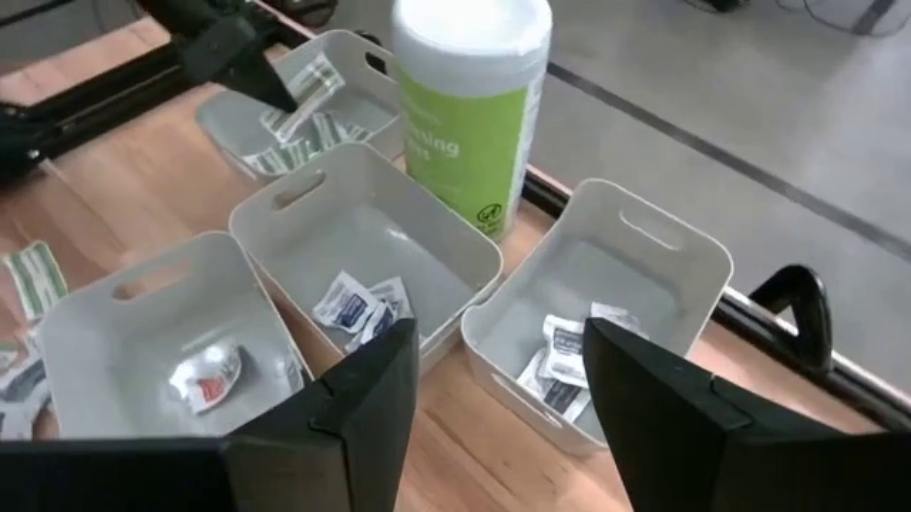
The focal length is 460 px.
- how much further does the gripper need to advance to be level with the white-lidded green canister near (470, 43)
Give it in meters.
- I'd say 0.209 meters.
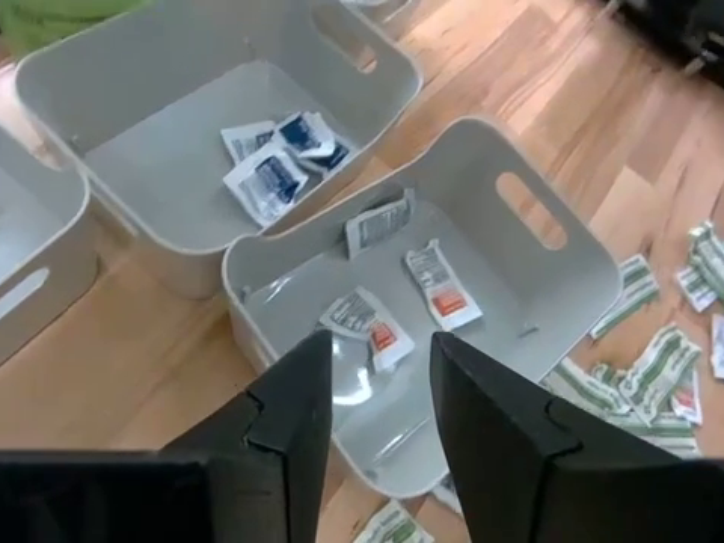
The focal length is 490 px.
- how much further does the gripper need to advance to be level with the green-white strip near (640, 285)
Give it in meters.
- I'd say 0.259 meters.
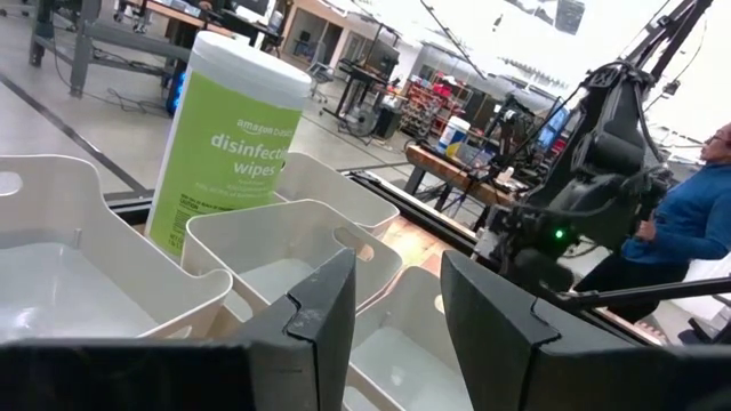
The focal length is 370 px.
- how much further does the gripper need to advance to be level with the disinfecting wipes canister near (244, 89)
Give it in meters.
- I'd say 0.214 meters.
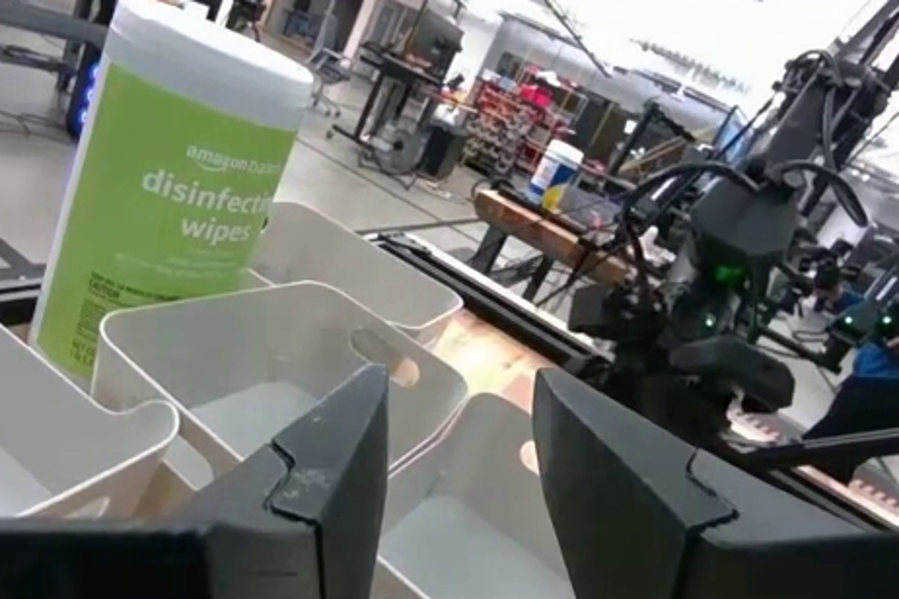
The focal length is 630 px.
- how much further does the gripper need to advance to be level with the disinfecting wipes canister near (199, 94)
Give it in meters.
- I'd say 0.214 meters.
